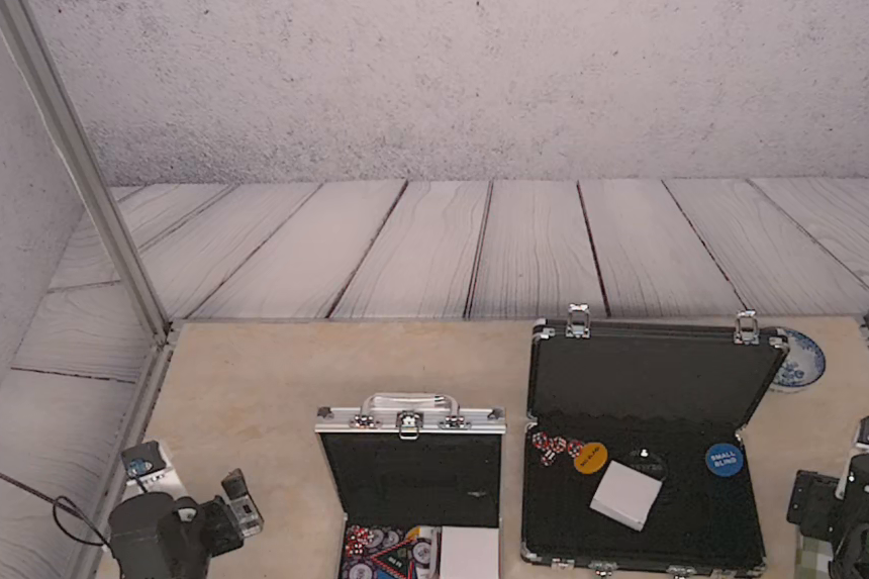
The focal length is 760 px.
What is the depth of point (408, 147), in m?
1.038
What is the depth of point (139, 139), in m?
1.021
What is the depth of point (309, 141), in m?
1.033
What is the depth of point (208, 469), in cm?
105.8
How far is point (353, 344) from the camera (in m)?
1.221
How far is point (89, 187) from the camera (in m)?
1.038
